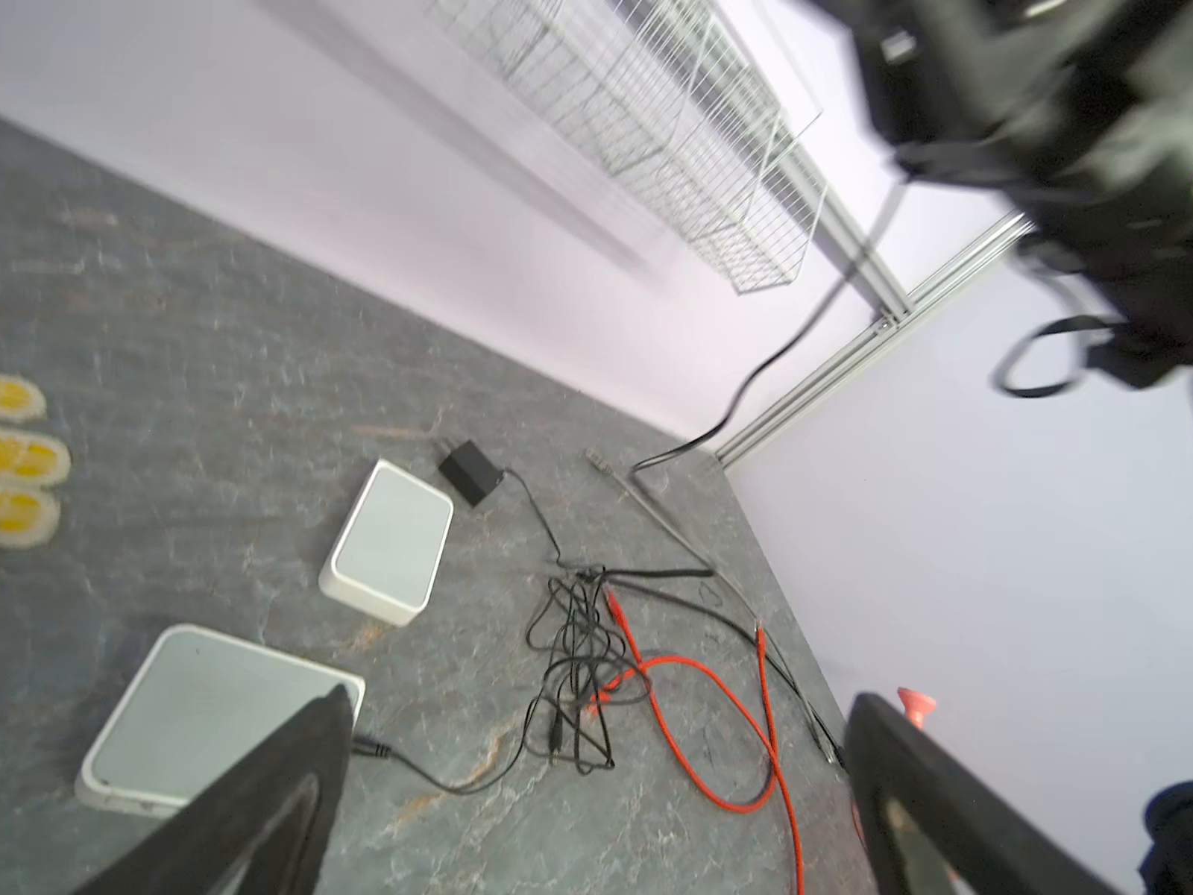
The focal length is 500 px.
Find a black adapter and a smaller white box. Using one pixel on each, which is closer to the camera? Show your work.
Black adapter: pixel (466, 468), depth ≈ 45.6 cm
Smaller white box: pixel (381, 567), depth ≈ 34.5 cm
Compare the depths: 34.5 < 45.6
Answer: smaller white box
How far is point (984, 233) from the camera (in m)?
0.794
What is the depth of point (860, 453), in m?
0.873
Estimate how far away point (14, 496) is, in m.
0.252
